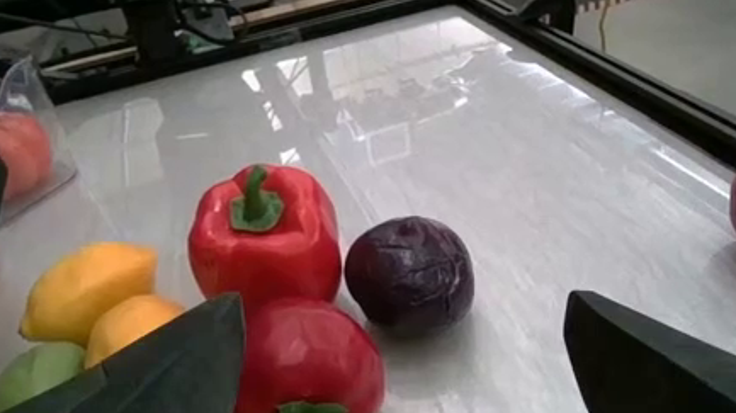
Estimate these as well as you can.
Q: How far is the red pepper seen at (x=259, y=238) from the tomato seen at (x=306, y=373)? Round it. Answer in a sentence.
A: Going straight from the red pepper seen at (x=259, y=238) to the tomato seen at (x=306, y=373) covers 0.08m.
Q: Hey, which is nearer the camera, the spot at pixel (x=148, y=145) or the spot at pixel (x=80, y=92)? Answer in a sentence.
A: Between the spot at pixel (x=148, y=145) and the spot at pixel (x=80, y=92), the one closer to the camera is the spot at pixel (x=148, y=145).
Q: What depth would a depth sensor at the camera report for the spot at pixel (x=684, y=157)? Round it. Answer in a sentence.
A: From the lens, the spot at pixel (x=684, y=157) is about 0.37m away.
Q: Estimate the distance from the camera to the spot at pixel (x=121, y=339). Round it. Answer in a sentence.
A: The distance from the camera to the spot at pixel (x=121, y=339) is 0.24m.
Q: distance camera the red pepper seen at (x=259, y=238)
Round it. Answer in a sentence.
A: The depth at the red pepper seen at (x=259, y=238) is 0.26m.
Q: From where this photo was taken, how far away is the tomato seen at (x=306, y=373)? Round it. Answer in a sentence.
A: In this image, the depth of the tomato seen at (x=306, y=373) is roughly 0.20m.
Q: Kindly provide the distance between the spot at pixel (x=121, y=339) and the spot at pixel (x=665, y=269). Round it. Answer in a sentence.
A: The actual distance between the spot at pixel (x=121, y=339) and the spot at pixel (x=665, y=269) is close to 0.27m.
